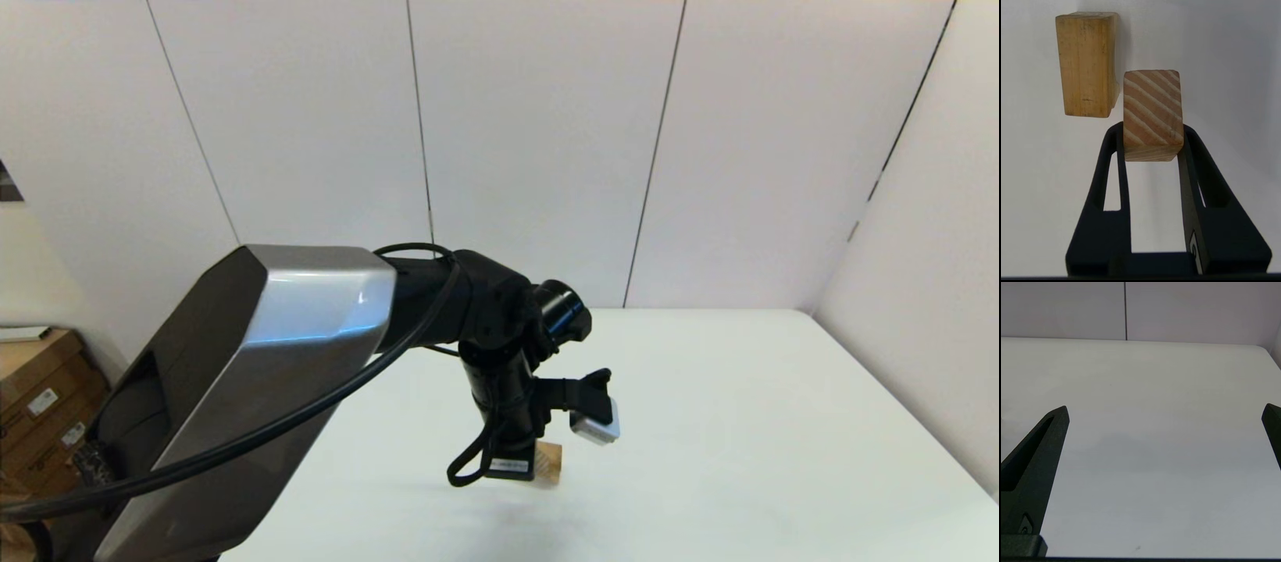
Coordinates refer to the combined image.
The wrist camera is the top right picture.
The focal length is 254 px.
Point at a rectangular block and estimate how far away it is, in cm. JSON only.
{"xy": [1153, 113], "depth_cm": 11.0}
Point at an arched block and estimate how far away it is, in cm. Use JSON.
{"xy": [1084, 64], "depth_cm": 14.5}
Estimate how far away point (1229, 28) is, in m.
0.17
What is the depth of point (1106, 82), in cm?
15.1
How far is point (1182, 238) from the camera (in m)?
0.28
